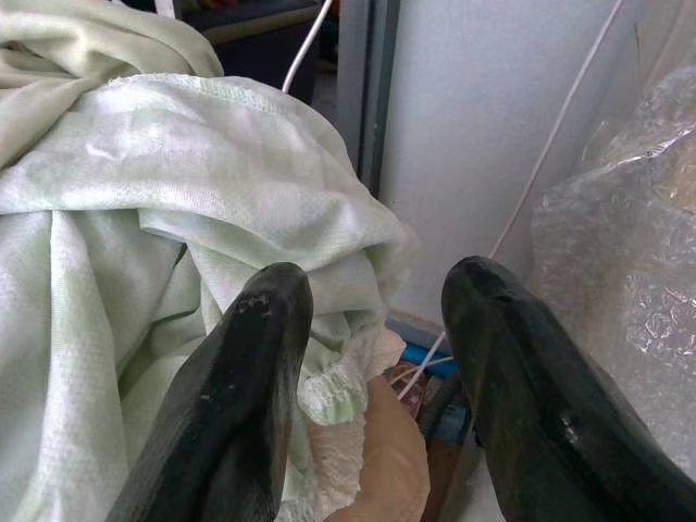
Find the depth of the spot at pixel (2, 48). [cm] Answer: 17.1 cm
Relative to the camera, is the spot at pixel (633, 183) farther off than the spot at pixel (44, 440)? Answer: yes
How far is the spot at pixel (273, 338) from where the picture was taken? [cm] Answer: 7.0 cm
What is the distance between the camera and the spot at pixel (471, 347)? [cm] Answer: 8.8 cm
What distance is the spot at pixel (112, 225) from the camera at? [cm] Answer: 11.9 cm
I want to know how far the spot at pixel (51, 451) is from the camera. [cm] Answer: 9.2 cm
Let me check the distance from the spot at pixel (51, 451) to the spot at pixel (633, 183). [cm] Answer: 22.6 cm
